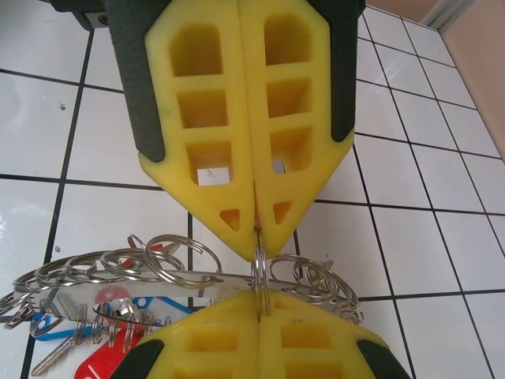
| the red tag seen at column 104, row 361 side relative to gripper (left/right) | left |
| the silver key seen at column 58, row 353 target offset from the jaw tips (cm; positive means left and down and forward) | [12.5, 10.6, 6.1] |
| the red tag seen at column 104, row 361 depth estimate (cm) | 19.3 |
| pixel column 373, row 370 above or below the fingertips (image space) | below |
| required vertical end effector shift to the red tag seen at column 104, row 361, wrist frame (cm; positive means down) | 10.8 |
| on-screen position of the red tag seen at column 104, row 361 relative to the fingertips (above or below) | below |
